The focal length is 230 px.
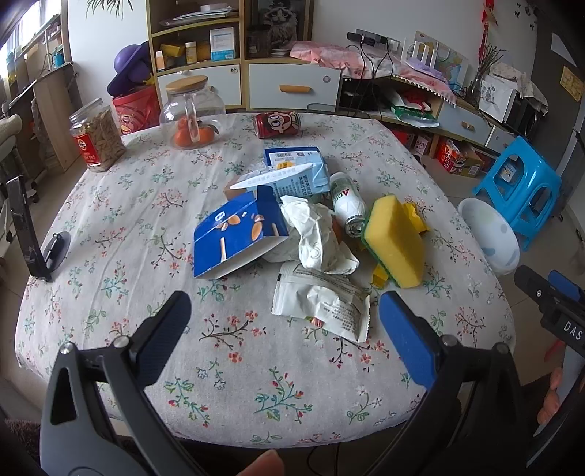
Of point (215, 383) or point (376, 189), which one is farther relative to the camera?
point (376, 189)

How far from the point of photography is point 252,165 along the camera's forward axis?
0.358 m

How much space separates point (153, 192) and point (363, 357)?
1.153 feet

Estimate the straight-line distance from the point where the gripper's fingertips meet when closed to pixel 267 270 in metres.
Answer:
0.106

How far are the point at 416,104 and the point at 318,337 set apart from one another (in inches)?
46.20

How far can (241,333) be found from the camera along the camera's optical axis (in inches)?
7.43

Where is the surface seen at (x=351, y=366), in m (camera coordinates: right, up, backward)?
(0.061, -0.123, -0.170)

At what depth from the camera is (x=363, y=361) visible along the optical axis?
0.172 meters

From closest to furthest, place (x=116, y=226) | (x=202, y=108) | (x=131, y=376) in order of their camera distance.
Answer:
(x=131, y=376), (x=116, y=226), (x=202, y=108)

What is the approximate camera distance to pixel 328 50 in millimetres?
708

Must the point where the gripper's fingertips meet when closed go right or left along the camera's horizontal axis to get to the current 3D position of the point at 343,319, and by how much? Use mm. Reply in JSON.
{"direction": "right", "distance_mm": 54}

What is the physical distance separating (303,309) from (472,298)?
227 mm

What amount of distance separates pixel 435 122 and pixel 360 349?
112.7 cm

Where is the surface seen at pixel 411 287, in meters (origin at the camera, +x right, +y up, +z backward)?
(0.147, -0.066, -0.223)

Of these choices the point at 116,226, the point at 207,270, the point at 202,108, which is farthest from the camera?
the point at 202,108

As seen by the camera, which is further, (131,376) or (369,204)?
(369,204)

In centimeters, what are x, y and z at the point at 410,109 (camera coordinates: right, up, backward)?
(61.5, 58.6, -85.0)

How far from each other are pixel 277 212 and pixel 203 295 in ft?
0.363

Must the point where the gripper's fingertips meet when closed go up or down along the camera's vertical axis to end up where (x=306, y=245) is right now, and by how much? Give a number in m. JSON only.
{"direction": "up", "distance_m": 0.022}

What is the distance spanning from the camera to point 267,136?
0.402m

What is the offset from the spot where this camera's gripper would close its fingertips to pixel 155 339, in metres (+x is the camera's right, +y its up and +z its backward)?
(-0.049, -0.007, 0.061)

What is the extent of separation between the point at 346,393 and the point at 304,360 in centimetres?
5.1

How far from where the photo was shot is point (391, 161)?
395mm

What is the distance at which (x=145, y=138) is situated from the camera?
42.3 cm

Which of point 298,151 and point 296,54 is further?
point 296,54

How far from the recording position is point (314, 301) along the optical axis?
20.4 cm

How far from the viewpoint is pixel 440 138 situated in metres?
1.002
